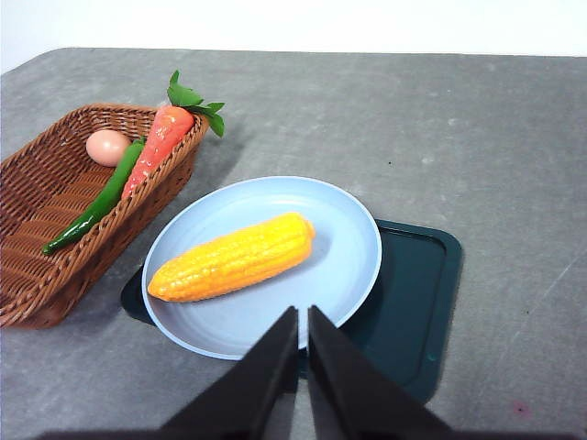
Along the viewing direction, how far away is the flat black tray @ [417, 302]? Measure in cm. A rough figure will do.
Estimated at 32 cm.
Give a pixel on the light-blue plate, and its distance along the optical axis in cm.
[353, 240], 36 cm
Point to the corn, then give the depth in cm.
[234, 258], 32 cm
Please identify which of pixel [255, 154] and pixel [153, 210] is nearest the camera.
Pixel [153, 210], it seems.
is there a green pepper here
Yes or no?
yes
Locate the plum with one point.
I don't see the plum anywhere in the frame.
How far apart are pixel [448, 251] and pixel [147, 231] in real space, point to point? Measure in cm. A rough figure will do.
That's roughly 29 cm.
